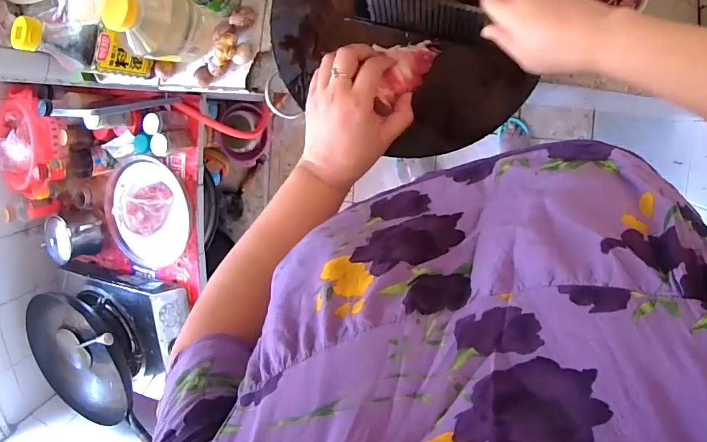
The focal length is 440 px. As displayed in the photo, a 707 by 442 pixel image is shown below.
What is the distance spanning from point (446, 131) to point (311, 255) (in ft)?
0.769

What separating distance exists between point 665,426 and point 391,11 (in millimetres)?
440

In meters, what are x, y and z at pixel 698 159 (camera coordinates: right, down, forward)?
(0.660, -0.094, 0.662)

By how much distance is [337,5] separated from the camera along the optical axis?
17.37 inches

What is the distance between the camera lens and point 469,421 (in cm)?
17.8

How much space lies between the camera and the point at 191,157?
904 millimetres

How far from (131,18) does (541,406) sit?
0.467 meters

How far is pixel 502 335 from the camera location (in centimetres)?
20.4

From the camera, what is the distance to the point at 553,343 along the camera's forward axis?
0.188m

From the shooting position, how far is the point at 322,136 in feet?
1.349

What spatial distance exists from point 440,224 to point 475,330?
0.085m

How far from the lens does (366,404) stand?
20.7 cm

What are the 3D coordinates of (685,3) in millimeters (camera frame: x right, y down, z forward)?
(636, -405, 601)

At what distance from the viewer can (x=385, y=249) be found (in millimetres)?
266

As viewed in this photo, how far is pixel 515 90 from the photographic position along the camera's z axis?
1.403 ft

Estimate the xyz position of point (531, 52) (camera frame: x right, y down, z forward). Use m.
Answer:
(0.148, -0.141, 0.333)
